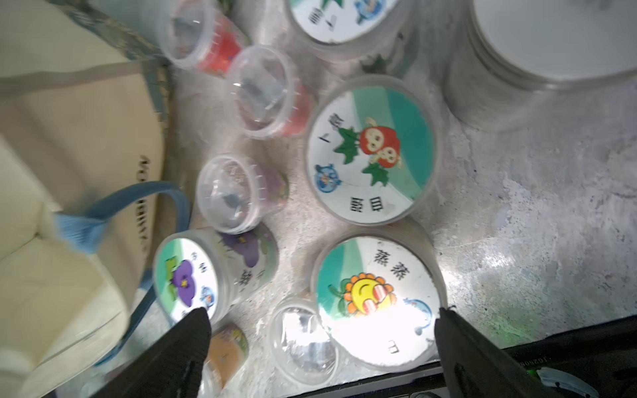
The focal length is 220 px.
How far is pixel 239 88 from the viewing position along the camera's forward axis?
19.3 cm

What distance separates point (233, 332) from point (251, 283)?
9.9 cm

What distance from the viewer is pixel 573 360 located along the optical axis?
0.167 m

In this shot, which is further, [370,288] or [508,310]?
[508,310]

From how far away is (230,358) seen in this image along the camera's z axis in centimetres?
25.6

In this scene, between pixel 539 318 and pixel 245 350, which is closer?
pixel 539 318

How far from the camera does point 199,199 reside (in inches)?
8.43

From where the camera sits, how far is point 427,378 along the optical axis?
0.204 m

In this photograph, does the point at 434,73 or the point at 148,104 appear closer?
the point at 434,73

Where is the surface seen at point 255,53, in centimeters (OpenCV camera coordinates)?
(-5.7, -11.2, 18.6)

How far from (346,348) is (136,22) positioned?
0.464m

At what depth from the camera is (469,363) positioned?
0.244 ft

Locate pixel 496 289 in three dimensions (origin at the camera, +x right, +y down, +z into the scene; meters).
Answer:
(0.145, 0.073, 0.188)

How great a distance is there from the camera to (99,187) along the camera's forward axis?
0.194 m

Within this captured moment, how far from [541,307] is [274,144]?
27.7 centimetres

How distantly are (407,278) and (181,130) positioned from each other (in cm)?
31.9

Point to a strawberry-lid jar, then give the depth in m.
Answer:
(372,152), 0.132 m

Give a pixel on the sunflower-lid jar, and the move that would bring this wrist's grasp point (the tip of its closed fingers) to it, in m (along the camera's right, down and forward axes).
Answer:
(376,303), offset (0.030, 0.008, 0.037)

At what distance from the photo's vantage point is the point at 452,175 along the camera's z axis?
194 millimetres
